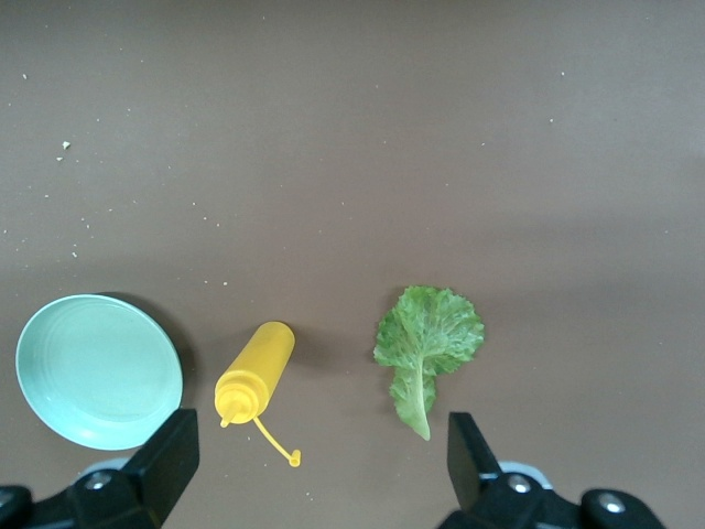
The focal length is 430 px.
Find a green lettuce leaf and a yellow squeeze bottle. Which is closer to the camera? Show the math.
Green lettuce leaf: at (432, 333), depth ≈ 47.3 cm
Yellow squeeze bottle: at (246, 386), depth ≈ 35.2 cm
Compare the depths: 35.2 < 47.3
Closer to the camera: yellow squeeze bottle
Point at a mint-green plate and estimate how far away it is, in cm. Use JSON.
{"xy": [99, 369], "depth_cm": 51.7}
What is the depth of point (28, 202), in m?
0.478
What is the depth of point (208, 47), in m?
0.433
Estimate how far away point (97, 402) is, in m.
0.528
